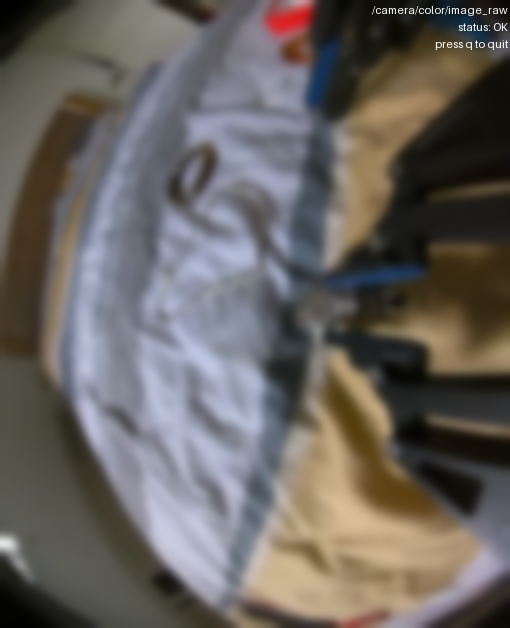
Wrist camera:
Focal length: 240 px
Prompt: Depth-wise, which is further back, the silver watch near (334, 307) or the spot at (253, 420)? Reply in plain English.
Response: Of the silver watch near (334, 307) and the spot at (253, 420), the camera is farther from the spot at (253, 420).

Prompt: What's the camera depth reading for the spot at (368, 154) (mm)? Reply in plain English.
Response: The spot at (368, 154) lies at roughly 114 mm from the camera.

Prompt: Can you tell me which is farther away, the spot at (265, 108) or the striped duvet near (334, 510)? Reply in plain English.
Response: Measured from the camera, the farther of the spot at (265, 108) and the striped duvet near (334, 510) is the spot at (265, 108).

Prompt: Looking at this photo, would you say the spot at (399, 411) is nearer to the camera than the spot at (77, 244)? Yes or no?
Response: yes

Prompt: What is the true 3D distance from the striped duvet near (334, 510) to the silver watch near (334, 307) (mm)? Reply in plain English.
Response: The actual distance between the striped duvet near (334, 510) and the silver watch near (334, 307) is close to 128 mm.

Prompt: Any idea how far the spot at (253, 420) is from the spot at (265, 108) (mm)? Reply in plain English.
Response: The real-world distance between the spot at (253, 420) and the spot at (265, 108) is approximately 264 mm.

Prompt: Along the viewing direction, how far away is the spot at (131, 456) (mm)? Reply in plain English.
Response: In camera coordinates, the spot at (131, 456) has a depth of 283 mm.

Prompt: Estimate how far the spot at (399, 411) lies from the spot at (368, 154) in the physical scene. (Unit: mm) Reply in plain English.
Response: The spot at (368, 154) and the spot at (399, 411) are 137 mm apart.

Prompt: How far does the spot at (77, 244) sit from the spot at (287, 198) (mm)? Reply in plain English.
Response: Between the spot at (287, 198) and the spot at (77, 244), the distance is 1018 mm.

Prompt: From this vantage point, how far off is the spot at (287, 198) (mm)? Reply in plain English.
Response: From the lens, the spot at (287, 198) is about 150 mm away.

